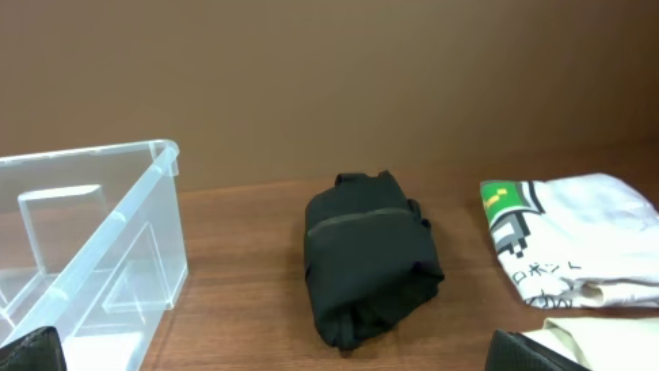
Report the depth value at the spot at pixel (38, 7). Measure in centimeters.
It's about 50.5cm away.
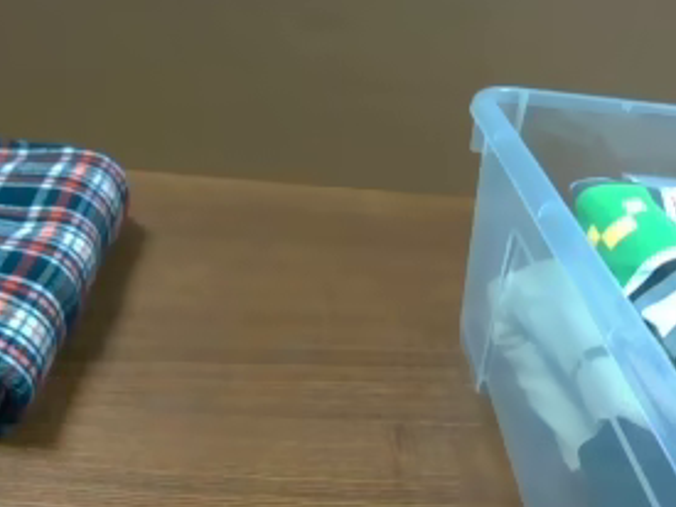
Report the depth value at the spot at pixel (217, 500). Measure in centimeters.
It's about 32.2cm away.
